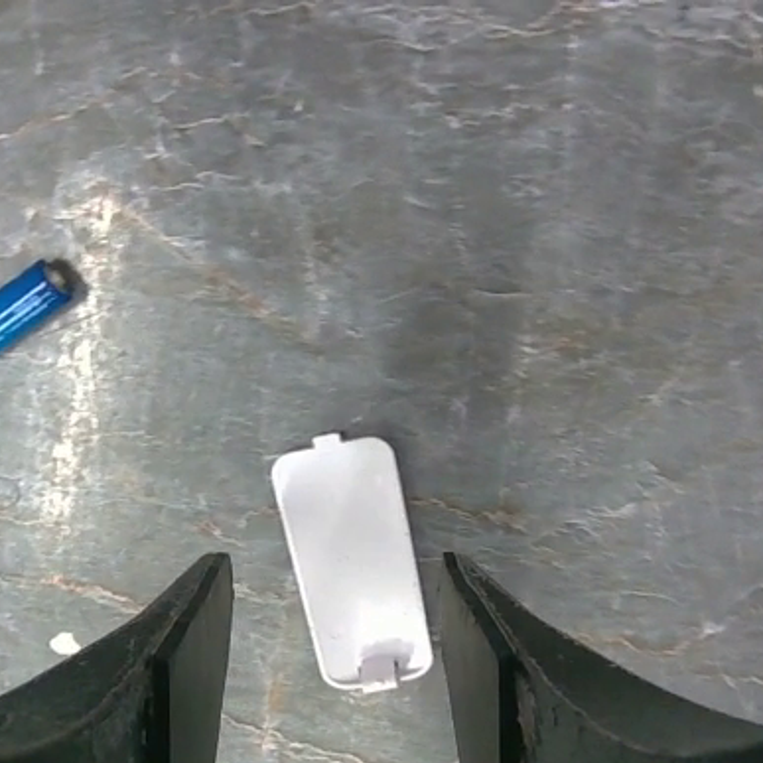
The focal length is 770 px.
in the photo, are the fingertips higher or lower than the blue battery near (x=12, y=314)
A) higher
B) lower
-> B
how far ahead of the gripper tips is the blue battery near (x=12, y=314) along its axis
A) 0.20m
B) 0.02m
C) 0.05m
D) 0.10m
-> C
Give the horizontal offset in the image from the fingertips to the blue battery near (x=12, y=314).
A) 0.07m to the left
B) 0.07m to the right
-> A
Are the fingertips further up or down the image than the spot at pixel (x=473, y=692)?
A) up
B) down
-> A
